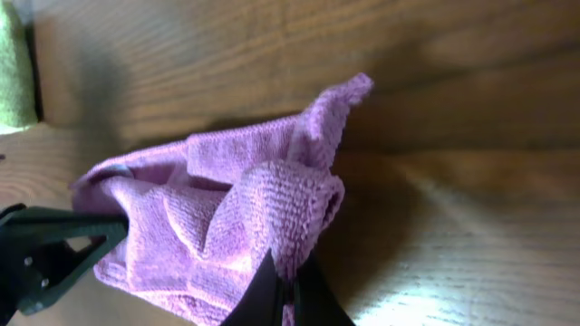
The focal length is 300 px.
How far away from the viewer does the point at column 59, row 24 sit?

303 millimetres.

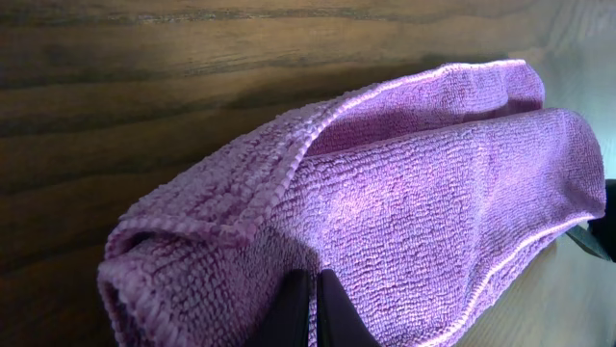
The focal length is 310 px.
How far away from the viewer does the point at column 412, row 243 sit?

118 millimetres.

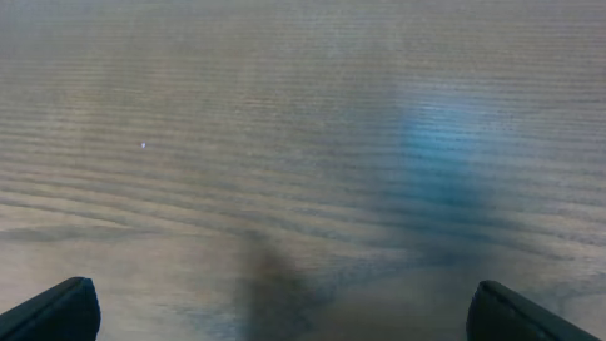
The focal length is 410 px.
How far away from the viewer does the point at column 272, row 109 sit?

227 millimetres.

